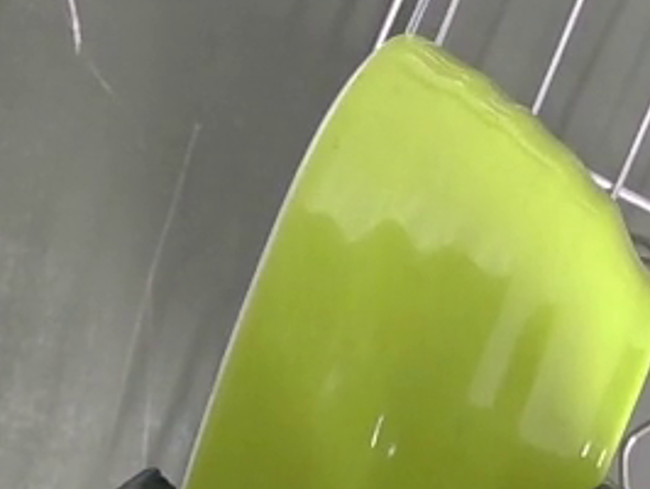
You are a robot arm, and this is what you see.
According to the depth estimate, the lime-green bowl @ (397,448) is one hundred sixteen millimetres from the camera.
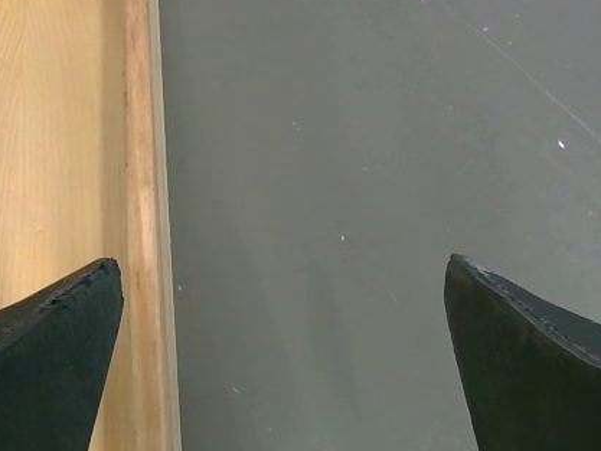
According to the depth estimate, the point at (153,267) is two hundred ninety millimetres from the camera.
